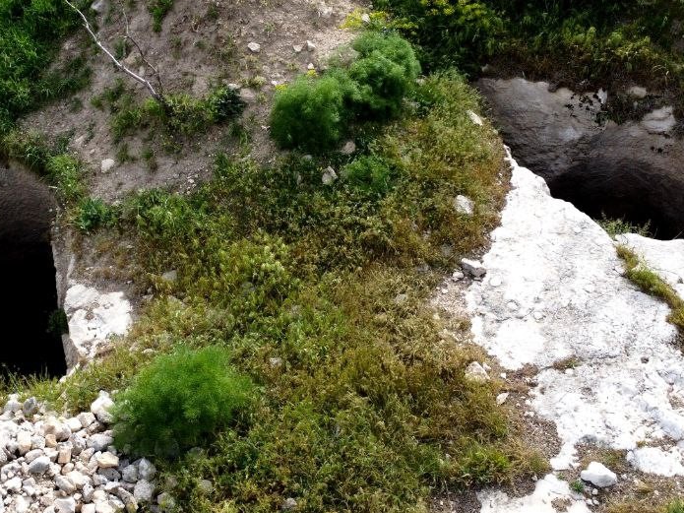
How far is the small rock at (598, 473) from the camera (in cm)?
579.7
